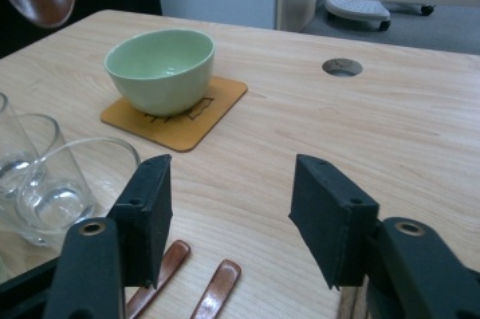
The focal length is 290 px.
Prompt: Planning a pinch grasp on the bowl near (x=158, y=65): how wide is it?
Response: ~11.3cm

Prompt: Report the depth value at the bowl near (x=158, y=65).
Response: ~37.4cm

